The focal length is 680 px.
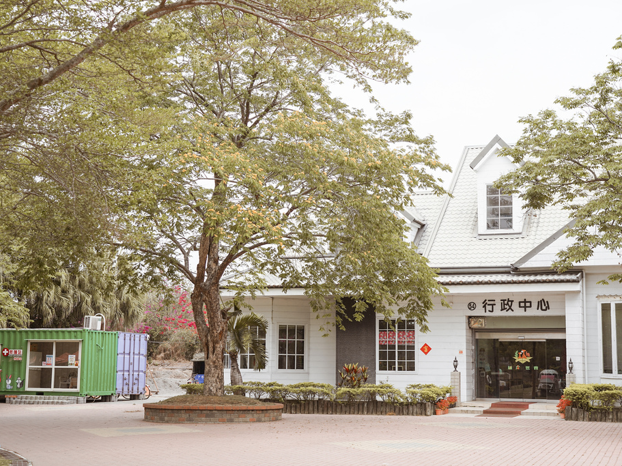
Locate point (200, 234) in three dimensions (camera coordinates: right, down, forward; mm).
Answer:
(-2705, 33, 16582)

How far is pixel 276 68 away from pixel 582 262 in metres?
9.98

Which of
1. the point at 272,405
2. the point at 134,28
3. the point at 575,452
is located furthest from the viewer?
the point at 272,405

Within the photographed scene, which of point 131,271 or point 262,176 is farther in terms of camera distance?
point 131,271

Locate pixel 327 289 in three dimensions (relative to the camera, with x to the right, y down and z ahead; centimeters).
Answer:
(37, 128, 1532)

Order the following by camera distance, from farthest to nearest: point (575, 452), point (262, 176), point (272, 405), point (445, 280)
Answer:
1. point (445, 280)
2. point (272, 405)
3. point (262, 176)
4. point (575, 452)

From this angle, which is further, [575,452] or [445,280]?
[445,280]

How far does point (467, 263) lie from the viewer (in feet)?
68.0

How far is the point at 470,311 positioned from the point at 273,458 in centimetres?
1168

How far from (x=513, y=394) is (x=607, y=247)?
8.52m

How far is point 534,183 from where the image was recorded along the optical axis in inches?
574

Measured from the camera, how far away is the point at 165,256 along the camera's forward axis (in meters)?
15.9

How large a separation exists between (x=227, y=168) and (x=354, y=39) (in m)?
4.39

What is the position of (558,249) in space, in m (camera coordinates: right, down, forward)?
(7.08, 0.47, 19.24)

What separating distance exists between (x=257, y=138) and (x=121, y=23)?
292 inches

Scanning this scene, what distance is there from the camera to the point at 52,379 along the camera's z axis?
23175mm

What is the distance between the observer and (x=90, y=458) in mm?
10036

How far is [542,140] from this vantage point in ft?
46.4

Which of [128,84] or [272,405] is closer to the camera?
[128,84]

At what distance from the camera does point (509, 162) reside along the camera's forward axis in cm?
2178

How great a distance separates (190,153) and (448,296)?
10653mm

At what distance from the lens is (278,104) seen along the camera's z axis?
16.3m

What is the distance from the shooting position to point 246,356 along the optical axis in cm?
2332
